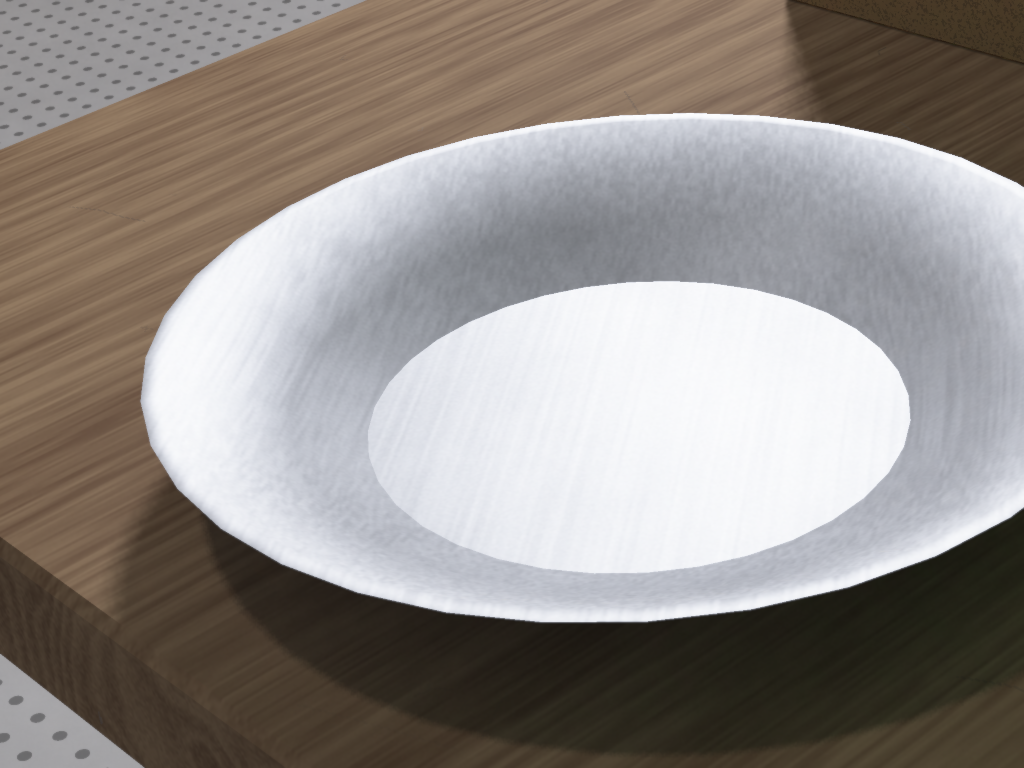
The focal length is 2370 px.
Query: From the camera, how far is the plate at (610,369)? I need it in millimeters. Roughly is fine. Number only.
Result: 426
Query: Taking depth into account, what's the distance between the plate at (610,369) and the spot at (458,404)? I need it in millimeters. Roughly is fine. Number only.
Result: 29
Query: Tell me how far it is between the spot at (189,751) and the spot at (798,486). I need it in millimeters. Roughly is fine. Number only.
Result: 108
Query: Q: distance between the spot at (374,456) and the spot at (697,453)? I need it in millimeters. Roughly is fine. Number only.
Result: 56
Query: Q: distance between the spot at (285,333) and the spot at (181,556)? I need it in millimeters. Roughly is fine. Number only.
Result: 53
Query: Distance from camera to the spot at (374,456): does it exceed 700 mm? (yes/no)
Result: No
Query: depth from camera for the spot at (181,556)
I need it in millimeters. Roughly is fine. Number only.
Result: 395
